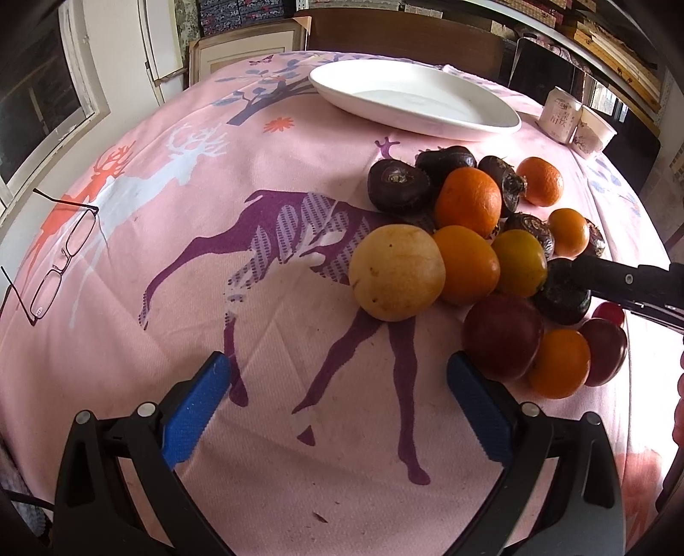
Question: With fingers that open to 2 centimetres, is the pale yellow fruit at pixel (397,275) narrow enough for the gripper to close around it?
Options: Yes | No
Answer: No

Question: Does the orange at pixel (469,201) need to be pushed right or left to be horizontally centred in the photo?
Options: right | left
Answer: left

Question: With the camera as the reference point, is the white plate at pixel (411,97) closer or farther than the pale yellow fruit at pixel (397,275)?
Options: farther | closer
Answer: farther

